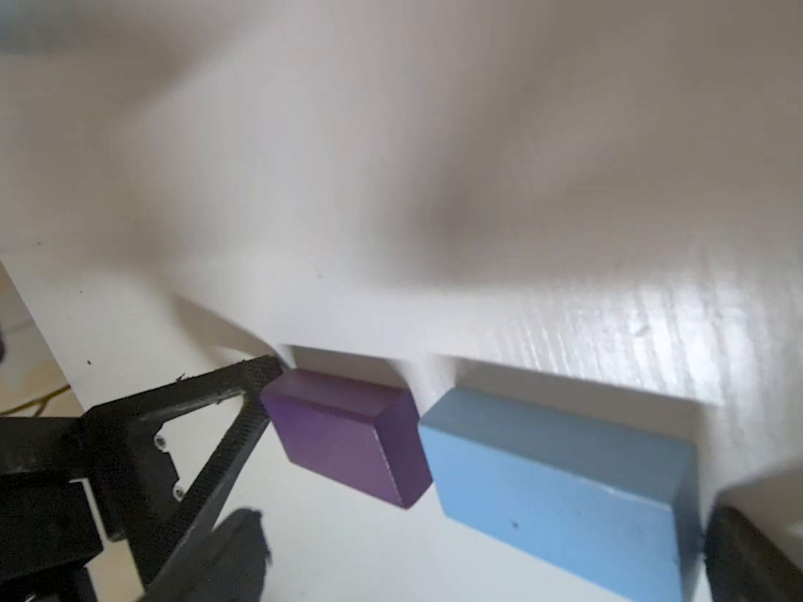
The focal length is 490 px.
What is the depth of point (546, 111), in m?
0.084
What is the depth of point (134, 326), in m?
0.244
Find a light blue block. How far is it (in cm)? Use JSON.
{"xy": [560, 501], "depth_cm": 9.4}
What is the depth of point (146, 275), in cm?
21.1
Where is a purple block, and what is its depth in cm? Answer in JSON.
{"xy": [349, 434], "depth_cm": 13.3}
